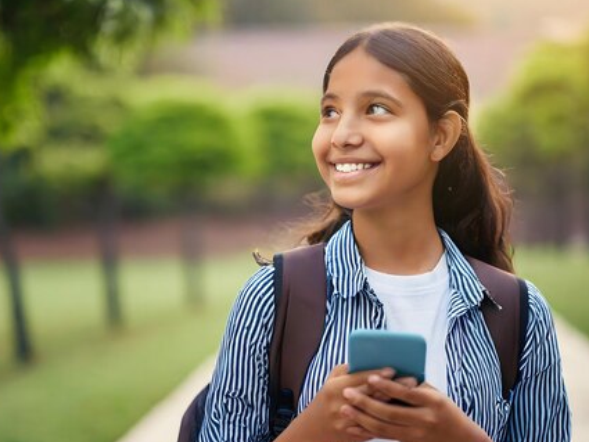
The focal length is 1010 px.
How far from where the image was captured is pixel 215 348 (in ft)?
37.8

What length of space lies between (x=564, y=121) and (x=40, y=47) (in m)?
14.2

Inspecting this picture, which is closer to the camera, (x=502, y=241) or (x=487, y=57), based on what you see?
(x=502, y=241)

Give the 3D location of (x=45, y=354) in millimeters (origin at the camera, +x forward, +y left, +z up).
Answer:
(12202, 3030, -1617)

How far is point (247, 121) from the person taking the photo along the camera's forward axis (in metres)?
19.6

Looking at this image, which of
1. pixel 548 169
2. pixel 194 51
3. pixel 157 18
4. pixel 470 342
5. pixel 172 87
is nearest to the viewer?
pixel 470 342

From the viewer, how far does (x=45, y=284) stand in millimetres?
22694

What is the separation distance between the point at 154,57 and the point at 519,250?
18.5 metres

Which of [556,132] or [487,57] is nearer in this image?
[556,132]

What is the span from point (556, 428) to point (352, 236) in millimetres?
516

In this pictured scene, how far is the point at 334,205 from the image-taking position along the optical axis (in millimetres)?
2131

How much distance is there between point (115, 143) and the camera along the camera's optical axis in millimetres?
14974

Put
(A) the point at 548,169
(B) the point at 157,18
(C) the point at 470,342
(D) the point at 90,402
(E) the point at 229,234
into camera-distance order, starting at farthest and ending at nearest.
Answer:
1. (E) the point at 229,234
2. (A) the point at 548,169
3. (D) the point at 90,402
4. (B) the point at 157,18
5. (C) the point at 470,342

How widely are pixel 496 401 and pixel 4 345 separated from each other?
12.4 m

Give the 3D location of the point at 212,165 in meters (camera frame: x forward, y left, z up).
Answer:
(16.03, 1.30, 0.88)

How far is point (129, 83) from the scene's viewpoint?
14.8 metres

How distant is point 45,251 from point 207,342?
2453 cm

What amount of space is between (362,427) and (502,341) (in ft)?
1.20

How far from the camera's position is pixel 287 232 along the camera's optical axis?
231cm

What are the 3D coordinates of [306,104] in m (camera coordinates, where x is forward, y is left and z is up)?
(23.84, -0.29, 2.75)

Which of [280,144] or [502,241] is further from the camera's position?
[280,144]

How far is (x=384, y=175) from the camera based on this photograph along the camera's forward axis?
1795mm

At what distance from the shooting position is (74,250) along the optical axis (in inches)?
1396
